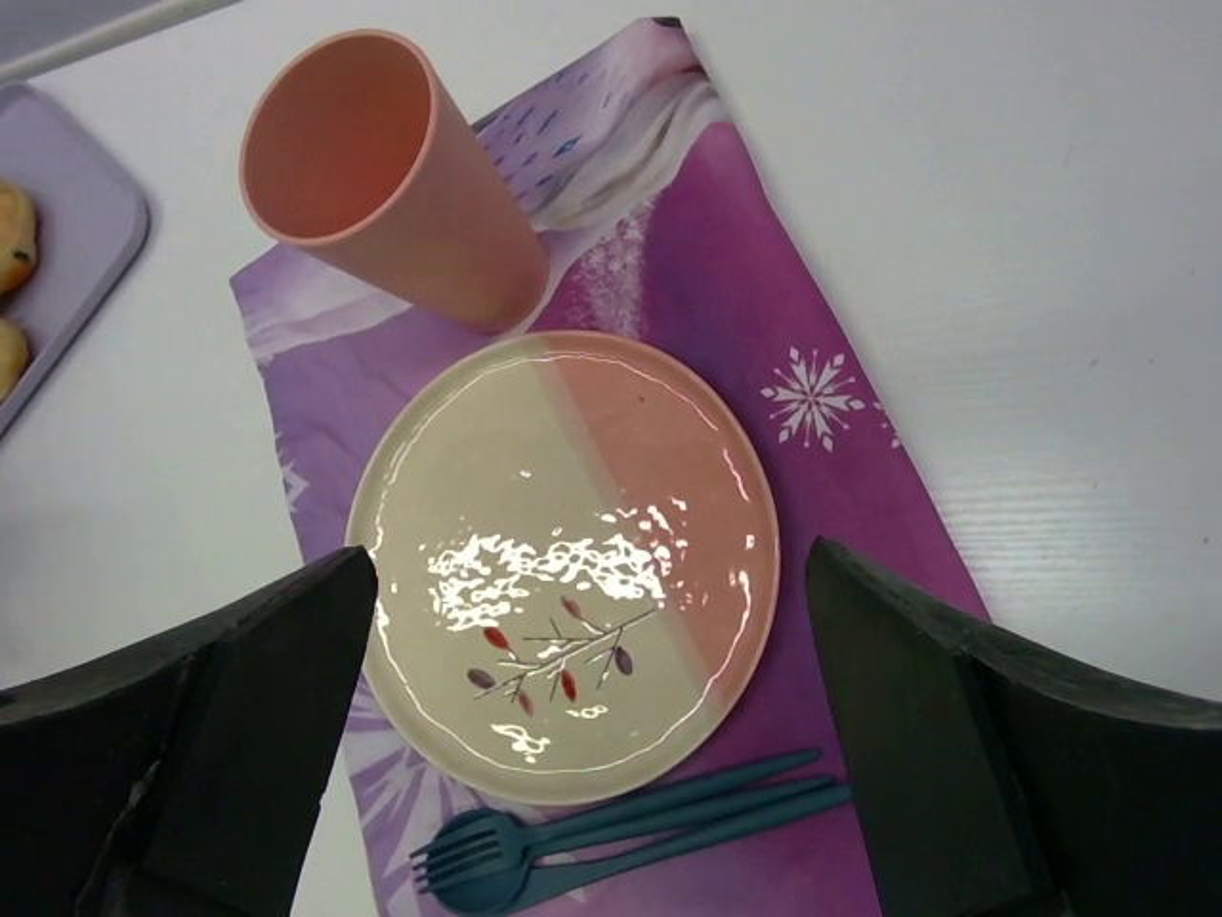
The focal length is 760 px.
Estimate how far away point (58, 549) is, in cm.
45.2
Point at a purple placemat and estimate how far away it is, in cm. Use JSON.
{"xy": [621, 153], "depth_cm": 36.9}
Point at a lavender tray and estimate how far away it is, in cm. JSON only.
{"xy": [90, 209], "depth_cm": 50.1}
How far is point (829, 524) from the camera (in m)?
0.303
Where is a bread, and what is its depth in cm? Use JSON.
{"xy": [20, 220], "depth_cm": 49.4}
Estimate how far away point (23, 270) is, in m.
0.496
